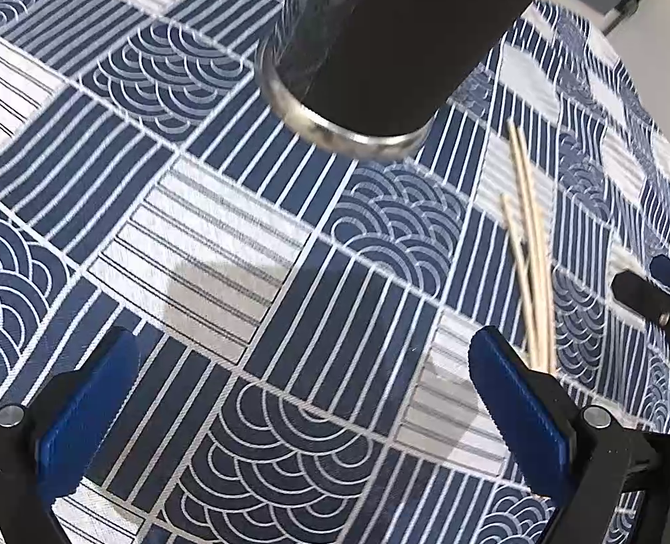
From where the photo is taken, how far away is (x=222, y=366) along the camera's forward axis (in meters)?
0.158

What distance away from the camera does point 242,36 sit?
215mm

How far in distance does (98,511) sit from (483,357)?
149 millimetres

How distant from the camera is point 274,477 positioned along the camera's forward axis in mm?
153

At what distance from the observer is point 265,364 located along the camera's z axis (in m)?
0.166

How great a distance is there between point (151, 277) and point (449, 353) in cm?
14.6

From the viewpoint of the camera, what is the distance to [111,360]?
9.1cm

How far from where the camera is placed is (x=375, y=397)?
0.180 m

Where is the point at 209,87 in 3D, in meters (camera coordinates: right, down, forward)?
(-0.066, -0.097, 0.195)

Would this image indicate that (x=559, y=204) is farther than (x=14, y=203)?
Yes

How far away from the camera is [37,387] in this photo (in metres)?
0.125

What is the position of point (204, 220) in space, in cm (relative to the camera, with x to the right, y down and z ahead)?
(-5.7, -2.2, 17.3)

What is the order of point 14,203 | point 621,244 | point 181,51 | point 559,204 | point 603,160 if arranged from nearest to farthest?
point 14,203 < point 181,51 < point 559,204 < point 621,244 < point 603,160

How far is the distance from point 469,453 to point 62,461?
185 millimetres

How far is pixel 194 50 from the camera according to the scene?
0.650 ft

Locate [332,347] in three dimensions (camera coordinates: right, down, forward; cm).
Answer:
(-0.1, 3.4, 18.0)

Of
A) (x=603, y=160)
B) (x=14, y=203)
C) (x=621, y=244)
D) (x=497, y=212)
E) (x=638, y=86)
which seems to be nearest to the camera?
(x=14, y=203)

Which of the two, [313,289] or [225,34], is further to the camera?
[225,34]

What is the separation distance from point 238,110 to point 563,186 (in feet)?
0.842

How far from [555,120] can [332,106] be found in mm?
252

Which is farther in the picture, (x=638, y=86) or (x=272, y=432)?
(x=638, y=86)

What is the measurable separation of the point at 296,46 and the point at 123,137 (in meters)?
0.095

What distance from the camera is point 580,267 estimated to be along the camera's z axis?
10.63 inches
